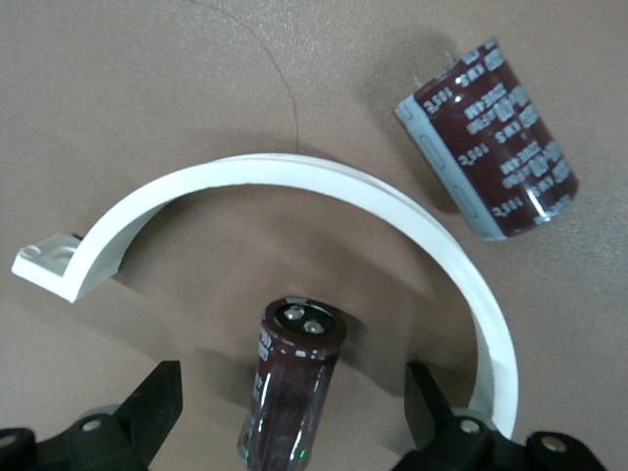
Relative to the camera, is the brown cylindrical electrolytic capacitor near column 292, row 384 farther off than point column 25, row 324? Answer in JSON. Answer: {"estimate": false}
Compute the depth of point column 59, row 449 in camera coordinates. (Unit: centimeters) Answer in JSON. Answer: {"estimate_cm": 10.2}
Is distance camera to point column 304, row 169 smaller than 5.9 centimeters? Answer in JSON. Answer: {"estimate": false}
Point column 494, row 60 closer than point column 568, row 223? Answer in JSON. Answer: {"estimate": true}
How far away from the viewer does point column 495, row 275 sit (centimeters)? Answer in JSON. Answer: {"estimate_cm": 13.1}
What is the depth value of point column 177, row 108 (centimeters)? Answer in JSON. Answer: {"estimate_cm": 13.0}
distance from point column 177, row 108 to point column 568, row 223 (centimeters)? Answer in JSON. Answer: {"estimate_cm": 13.6}
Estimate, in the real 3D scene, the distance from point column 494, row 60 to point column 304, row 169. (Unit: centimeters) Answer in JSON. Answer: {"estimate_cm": 5.4}
